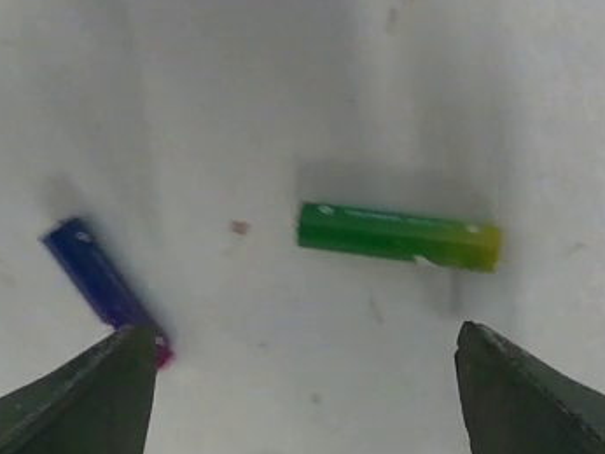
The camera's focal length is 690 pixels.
If the robot finishes with the dark blue battery located at [76, 247] and moves on to the green battery located at [390, 234], is its sideways motion in the image to the right or left? Right.
If this image had been mistakenly mirrored left-to-right, on which side of the dark blue battery located at [76, 247] would the green battery located at [390, 234] appear, left or right? Left.
